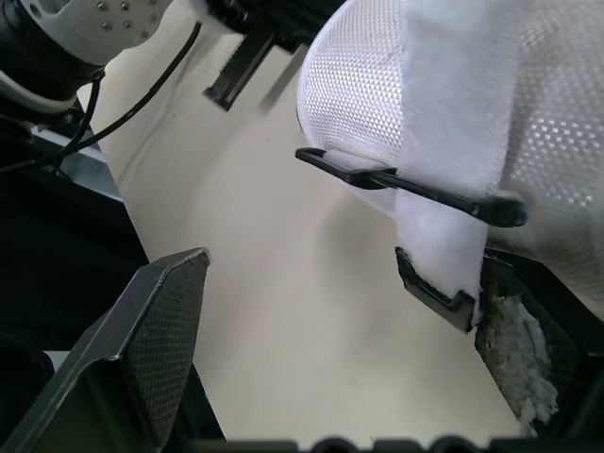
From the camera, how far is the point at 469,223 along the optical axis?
2.56 inches

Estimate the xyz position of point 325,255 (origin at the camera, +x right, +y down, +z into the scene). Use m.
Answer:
(0.010, 0.010, 0.156)

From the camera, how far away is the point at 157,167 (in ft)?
0.88

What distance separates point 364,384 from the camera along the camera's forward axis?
0.429ft

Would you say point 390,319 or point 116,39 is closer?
point 390,319

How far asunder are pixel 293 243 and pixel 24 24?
0.612 ft

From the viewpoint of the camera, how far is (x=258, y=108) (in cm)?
21.2

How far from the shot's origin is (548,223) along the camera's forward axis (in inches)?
2.72

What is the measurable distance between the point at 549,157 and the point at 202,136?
0.21 m

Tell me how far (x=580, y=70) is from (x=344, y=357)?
4.40 inches

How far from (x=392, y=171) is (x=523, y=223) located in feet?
0.09

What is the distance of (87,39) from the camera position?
0.20 metres

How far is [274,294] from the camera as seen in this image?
0.551 feet

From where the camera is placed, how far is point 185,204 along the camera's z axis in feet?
0.77

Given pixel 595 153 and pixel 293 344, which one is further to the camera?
pixel 293 344

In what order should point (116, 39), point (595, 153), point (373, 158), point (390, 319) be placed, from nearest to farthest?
1. point (595, 153)
2. point (373, 158)
3. point (390, 319)
4. point (116, 39)

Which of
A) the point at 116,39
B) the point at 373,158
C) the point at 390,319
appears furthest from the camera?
the point at 116,39

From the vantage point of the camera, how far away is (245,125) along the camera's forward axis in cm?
21.5

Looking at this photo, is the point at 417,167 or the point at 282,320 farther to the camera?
the point at 282,320

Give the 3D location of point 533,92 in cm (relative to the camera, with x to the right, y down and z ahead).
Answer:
(4.0, -2.4, 6.3)

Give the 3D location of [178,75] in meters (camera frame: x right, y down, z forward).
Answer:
(-0.095, -0.121, 0.284)

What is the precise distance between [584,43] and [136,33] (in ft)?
0.72

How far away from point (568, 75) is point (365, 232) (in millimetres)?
91
